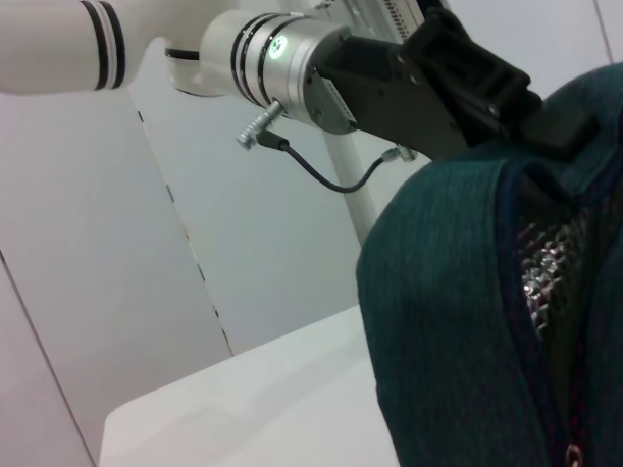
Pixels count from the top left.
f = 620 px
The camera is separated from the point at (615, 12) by 21.7 inches.
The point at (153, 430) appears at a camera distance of 24.4 inches.
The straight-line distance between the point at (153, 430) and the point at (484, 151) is 19.0 inches.
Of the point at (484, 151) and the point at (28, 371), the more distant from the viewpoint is the point at (28, 371).
